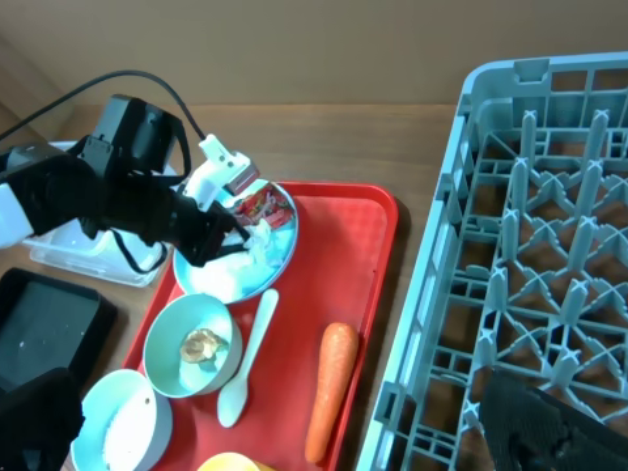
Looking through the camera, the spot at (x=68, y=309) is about 0.622 metres away.
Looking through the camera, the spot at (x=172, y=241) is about 0.439 metres away.
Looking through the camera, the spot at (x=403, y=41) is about 0.490 metres away.
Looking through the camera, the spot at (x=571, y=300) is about 0.333 metres away.
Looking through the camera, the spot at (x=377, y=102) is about 0.596 metres away.
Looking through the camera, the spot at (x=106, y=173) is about 0.360 metres away.
